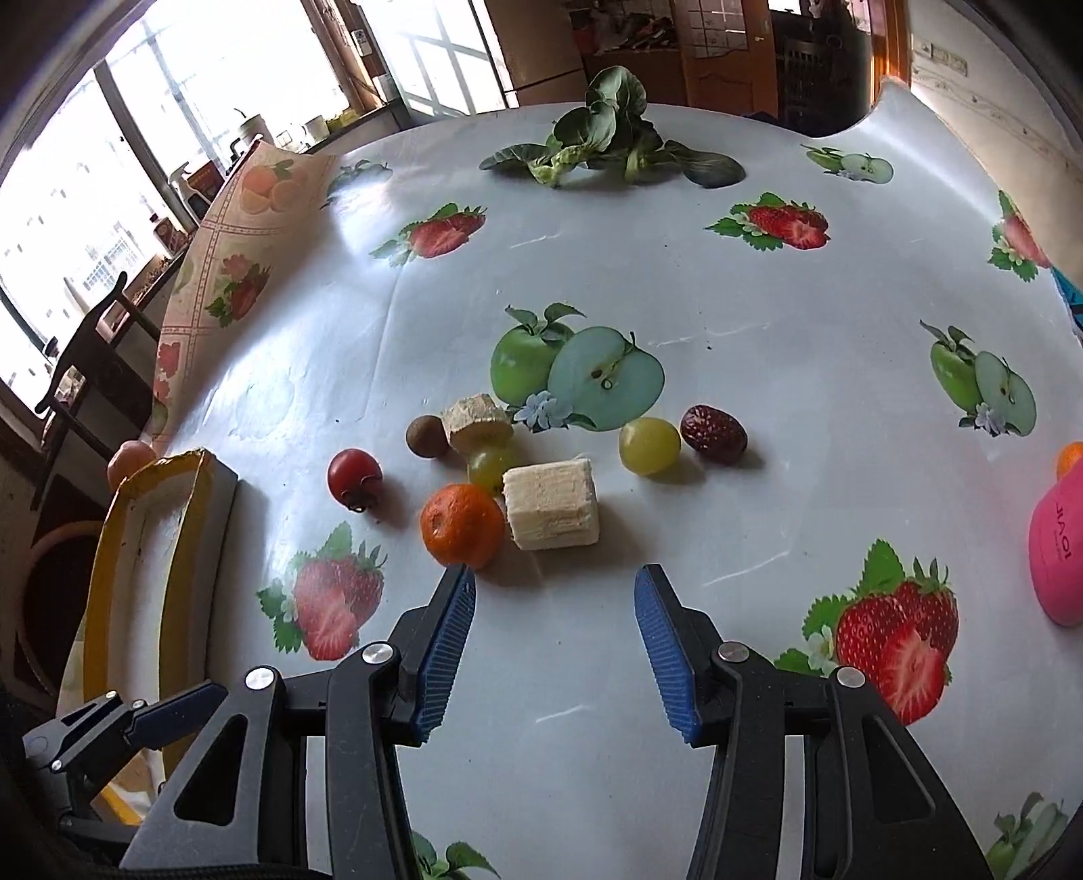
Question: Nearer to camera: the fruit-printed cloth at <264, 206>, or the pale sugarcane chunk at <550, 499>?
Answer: The pale sugarcane chunk.

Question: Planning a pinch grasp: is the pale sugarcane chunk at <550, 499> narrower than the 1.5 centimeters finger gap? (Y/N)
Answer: N.

